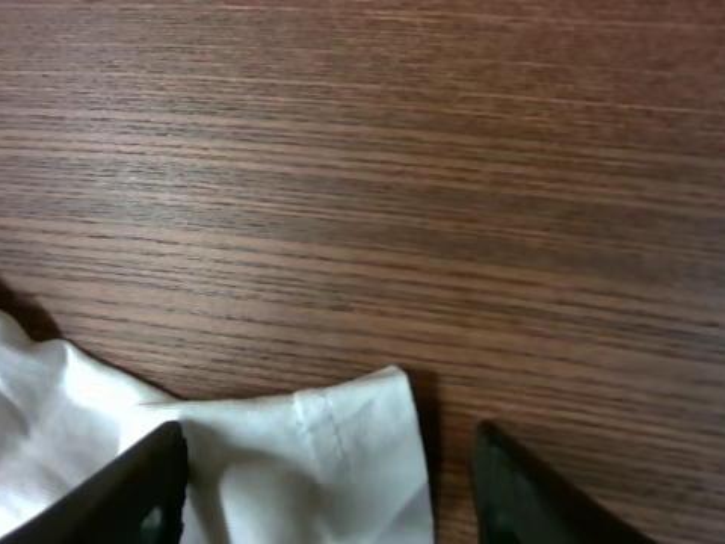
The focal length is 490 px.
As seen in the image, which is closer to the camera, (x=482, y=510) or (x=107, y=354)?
(x=482, y=510)

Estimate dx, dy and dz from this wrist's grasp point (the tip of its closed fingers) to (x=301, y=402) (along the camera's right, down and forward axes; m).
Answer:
(-0.006, -0.008, 0.003)

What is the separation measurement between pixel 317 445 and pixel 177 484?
27 mm

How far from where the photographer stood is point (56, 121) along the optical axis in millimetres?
110

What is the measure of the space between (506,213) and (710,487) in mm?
66

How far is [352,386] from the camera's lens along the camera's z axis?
9.8 cm

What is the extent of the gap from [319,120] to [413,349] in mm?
52

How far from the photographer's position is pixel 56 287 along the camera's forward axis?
0.111 metres

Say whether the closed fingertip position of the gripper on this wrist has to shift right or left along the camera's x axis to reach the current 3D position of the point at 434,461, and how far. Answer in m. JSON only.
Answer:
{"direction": "right", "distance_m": 0.021}

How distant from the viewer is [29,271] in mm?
112

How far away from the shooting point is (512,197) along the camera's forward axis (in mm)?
100

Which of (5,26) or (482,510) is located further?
(5,26)

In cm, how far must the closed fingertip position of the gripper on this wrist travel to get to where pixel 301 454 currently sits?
0.7

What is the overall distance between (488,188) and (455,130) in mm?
13

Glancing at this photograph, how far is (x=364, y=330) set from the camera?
10.4cm

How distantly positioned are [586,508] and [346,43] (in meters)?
0.092

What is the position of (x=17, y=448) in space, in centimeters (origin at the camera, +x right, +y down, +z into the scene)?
(-7.7, 3.9, 10.4)

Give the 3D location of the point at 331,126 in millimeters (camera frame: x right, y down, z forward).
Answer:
(-7, -31, 103)

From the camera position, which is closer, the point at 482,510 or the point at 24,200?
the point at 482,510

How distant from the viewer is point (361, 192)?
103 millimetres

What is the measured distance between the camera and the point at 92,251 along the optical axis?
0.361 feet

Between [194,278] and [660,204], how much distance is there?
0.316 feet

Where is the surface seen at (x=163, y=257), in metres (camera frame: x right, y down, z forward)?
(-0.045, -0.003, 0.108)

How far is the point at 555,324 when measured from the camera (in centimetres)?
10.0
